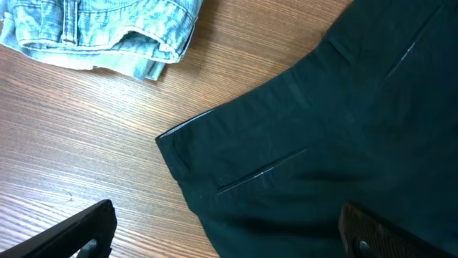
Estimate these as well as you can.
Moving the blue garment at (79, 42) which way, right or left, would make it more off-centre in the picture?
Left.

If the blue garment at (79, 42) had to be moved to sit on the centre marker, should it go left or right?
Right.

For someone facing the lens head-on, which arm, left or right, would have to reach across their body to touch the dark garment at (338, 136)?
Right.

